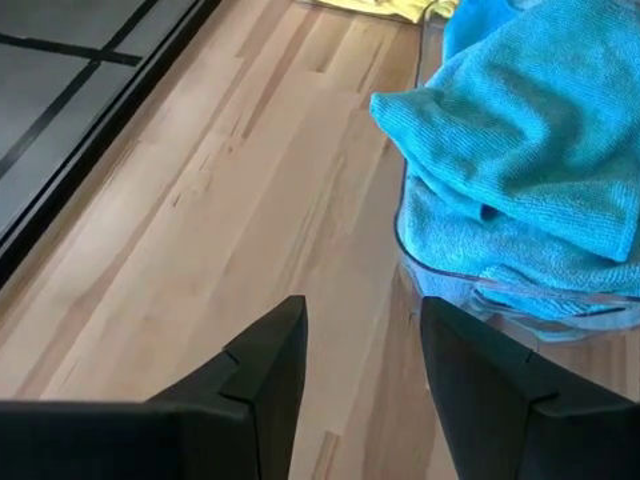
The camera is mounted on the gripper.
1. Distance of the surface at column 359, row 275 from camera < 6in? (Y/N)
N
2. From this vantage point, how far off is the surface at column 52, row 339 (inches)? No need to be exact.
Approx. 14in
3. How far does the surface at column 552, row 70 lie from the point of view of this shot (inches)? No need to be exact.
Approx. 10in
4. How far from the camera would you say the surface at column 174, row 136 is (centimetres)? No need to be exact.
Approx. 45cm
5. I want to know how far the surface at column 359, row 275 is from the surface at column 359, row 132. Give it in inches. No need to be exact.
Approx. 6in
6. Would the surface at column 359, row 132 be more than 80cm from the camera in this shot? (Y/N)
N
